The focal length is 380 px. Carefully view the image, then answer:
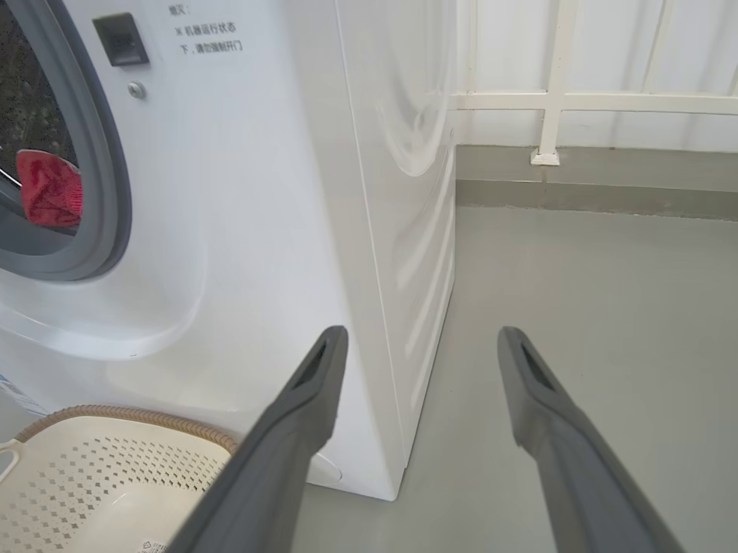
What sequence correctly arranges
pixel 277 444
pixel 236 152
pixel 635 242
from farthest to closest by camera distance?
pixel 635 242 → pixel 236 152 → pixel 277 444

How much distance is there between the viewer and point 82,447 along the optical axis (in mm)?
473

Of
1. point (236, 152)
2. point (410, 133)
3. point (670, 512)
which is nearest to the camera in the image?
point (236, 152)

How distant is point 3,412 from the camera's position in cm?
66.9

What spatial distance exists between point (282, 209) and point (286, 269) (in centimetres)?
4.1

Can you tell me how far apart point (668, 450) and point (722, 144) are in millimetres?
1017

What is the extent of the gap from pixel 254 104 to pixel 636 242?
929mm

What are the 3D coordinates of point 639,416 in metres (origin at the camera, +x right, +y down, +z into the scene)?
(0.388, 0.200, 0.488)

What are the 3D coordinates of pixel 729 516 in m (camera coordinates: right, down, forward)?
(0.422, 0.281, 0.366)

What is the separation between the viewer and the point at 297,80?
16.8 centimetres

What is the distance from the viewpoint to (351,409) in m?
0.313

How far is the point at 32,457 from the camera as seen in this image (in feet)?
1.440

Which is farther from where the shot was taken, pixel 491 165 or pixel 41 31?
pixel 491 165

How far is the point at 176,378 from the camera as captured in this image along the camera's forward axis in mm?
371

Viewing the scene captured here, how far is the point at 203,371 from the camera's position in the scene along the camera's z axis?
1.138 feet

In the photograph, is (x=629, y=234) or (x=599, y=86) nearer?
(x=629, y=234)

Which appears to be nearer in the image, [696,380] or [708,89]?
[696,380]

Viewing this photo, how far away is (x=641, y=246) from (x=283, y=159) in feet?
2.978

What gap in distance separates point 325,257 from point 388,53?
143mm

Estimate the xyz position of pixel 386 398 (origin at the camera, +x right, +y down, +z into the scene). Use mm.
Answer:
(15, 111, 336)

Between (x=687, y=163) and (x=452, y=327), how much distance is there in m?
0.868

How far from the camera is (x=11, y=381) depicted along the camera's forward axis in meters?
0.537

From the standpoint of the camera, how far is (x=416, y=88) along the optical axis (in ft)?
1.115
